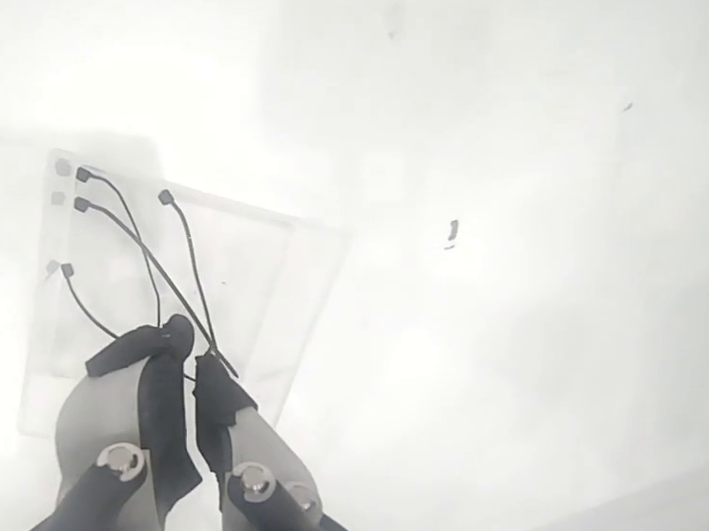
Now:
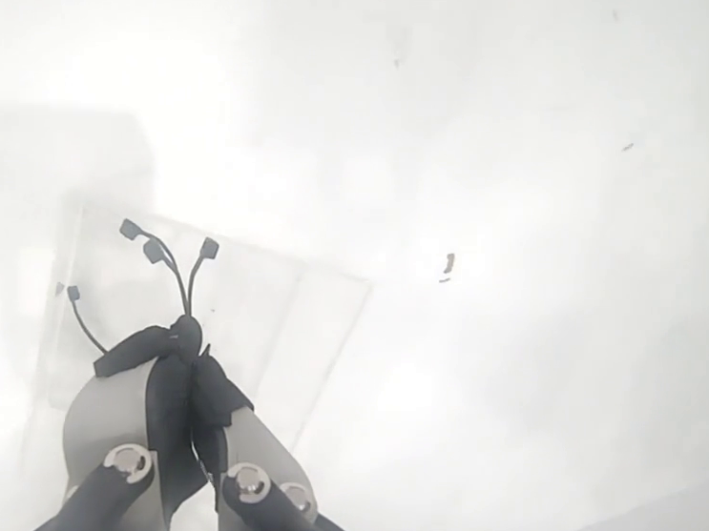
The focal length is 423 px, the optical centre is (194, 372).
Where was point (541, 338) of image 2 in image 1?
[545, 307]
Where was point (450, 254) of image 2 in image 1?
[454, 221]
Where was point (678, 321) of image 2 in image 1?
[691, 285]
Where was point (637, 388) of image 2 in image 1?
[652, 357]
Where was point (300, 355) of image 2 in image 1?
[297, 329]
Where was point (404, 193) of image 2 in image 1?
[393, 161]
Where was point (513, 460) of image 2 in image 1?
[525, 435]
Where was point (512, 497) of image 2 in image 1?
[526, 474]
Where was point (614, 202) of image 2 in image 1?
[612, 162]
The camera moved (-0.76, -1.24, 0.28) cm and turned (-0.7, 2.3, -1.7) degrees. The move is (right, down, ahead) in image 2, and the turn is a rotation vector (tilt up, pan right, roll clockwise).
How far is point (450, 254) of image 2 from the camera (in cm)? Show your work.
Same point in image 1: (454, 221)
Lens distortion: small
With the camera's turn undone = (454, 221) rotated by (0.7, -2.3, 1.7) degrees = (437, 226)
Shift in y = 226 - 254 = -28 px
Pixels from centre = 226 - 372 = -146 px
Depth = (focal length * move down - pixels from centre * move ahead) / shift = (423 * (-1.24) - (-146) * 0.28) / (-28) = (-524.52 - (-40.88)) / (-28) = -483.64 / (-28) = 17.3 cm
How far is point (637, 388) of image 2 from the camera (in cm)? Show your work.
Same point in image 1: (652, 357)
Lens distortion: small
With the camera's turn undone = (652, 357) rotated by (0.7, -2.3, 1.7) degrees = (617, 365)
Shift in y = 365 - 388 = -23 px
Pixels from centre = 365 - 372 = -7 px
Depth = (focal length * move down - pixels from centre * move ahead) / shift = (423 * (-1.24) - (-7) * 0.28) / (-23) = (-524.52 - (-1.96)) / (-23) = -522.56 / (-23) = 22.7 cm
